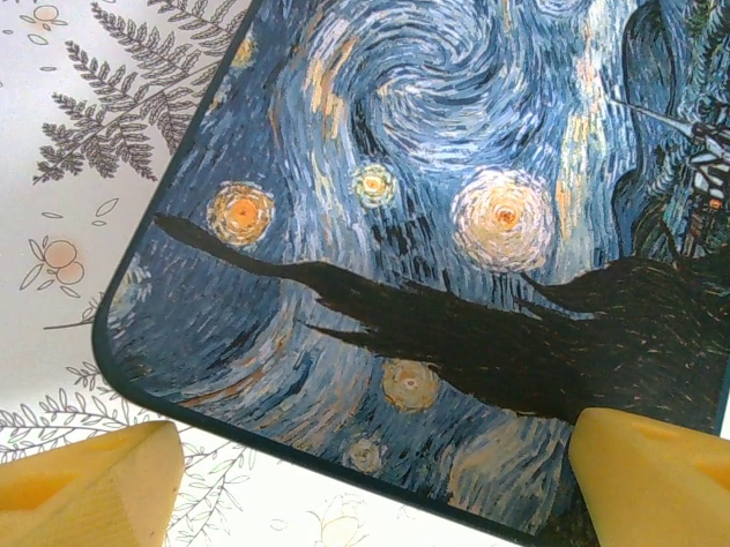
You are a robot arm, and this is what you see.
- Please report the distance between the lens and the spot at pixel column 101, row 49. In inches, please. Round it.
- It's about 7 inches away.
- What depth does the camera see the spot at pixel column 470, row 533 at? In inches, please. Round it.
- Close to 6 inches.
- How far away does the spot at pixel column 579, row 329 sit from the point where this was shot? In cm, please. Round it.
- The spot at pixel column 579, row 329 sits about 10 centimeters away.
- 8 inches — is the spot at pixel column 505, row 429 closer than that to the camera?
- yes
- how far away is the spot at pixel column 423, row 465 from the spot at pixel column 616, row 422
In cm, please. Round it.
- roughly 4 centimeters
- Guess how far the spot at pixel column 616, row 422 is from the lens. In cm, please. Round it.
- Roughly 8 centimeters.
